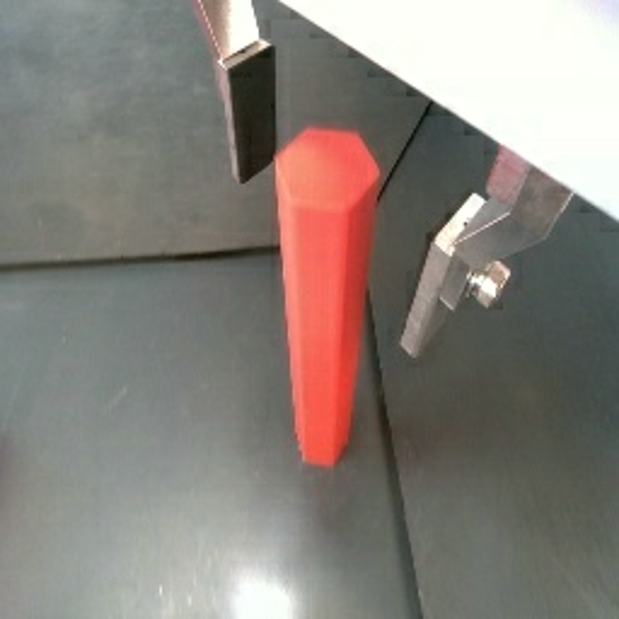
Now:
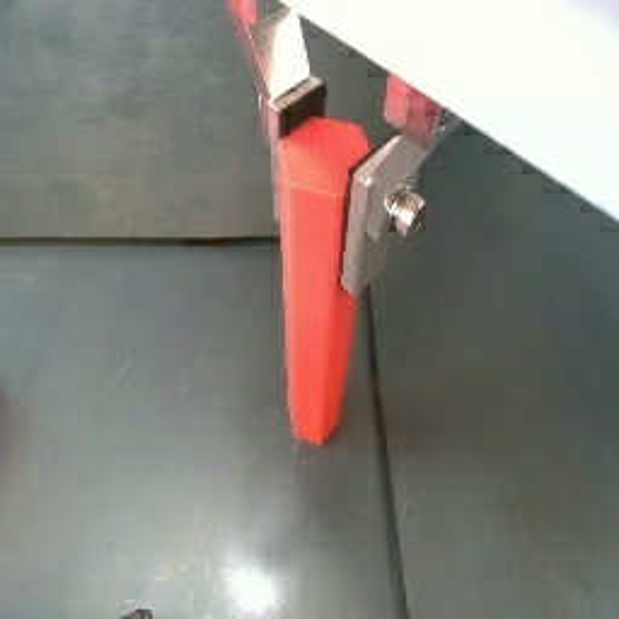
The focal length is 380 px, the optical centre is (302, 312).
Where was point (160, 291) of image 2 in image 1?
[154, 310]
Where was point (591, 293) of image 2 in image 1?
[599, 290]
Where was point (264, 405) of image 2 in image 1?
[267, 422]
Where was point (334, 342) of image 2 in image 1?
[341, 358]
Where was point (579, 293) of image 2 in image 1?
[587, 291]
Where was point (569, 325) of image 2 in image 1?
[578, 324]
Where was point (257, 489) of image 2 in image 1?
[264, 511]
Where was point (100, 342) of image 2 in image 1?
[94, 367]
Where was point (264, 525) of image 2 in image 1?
[273, 548]
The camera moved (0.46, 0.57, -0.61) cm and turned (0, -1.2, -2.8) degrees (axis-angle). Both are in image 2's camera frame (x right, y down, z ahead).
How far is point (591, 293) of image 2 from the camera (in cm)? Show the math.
In image 1: (599, 290)
Lens distortion: small
Corrected for the turn = (599, 290) rotated by (0, 1.2, 2.8) degrees = (613, 305)
Disparity in x = 613 − 591 = 22 px
Pixels from centre = 613 − 302 = 311 px
Depth = (focal length × move right − pixels from centre × move ahead) ÷ disparity = (380 × 0.46 − 311 × (-0.61)) ÷ 22 = (174.8 − (-189.71)) ÷ 22 = 364.51 ÷ 22 = 16.6 cm
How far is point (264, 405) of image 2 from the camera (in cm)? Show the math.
In image 1: (267, 422)
Lens distortion: small, but non-square pixels can throw off triangulation
Depth by eye ≈ 24.7 cm
